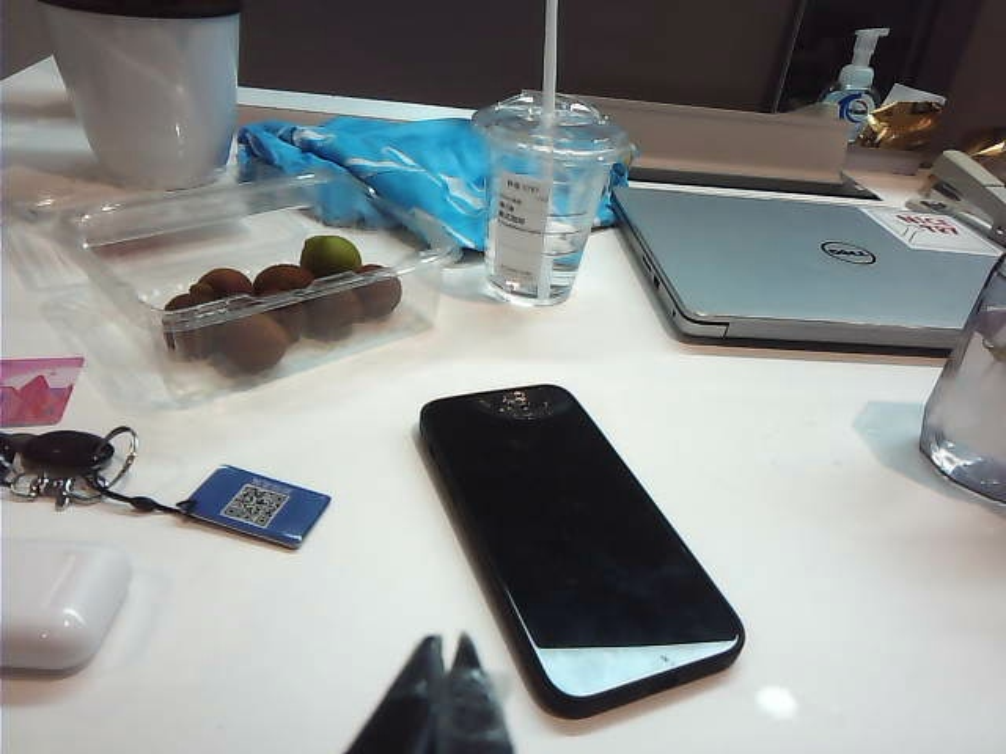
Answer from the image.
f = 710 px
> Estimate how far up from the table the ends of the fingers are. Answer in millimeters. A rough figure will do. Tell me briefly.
I'd estimate 132 mm.
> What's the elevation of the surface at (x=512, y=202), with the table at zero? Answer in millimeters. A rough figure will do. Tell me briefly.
Its height is 68 mm.
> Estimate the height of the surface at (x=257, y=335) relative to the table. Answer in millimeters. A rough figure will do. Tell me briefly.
Its height is 33 mm.
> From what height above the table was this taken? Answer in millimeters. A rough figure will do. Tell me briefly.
The camera is at 217 mm.
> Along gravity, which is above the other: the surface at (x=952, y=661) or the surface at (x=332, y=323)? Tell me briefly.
It's the surface at (x=332, y=323).
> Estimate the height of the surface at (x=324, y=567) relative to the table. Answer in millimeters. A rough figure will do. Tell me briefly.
It's 0 mm up.
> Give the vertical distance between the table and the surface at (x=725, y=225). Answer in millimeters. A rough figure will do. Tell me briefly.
Its height is 21 mm.
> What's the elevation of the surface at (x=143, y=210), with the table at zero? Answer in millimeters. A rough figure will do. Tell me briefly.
Its height is 24 mm.
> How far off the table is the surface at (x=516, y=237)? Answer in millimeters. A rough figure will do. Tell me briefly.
It's 46 mm up.
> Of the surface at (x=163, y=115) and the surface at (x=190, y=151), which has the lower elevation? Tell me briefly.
The surface at (x=190, y=151) is lower.
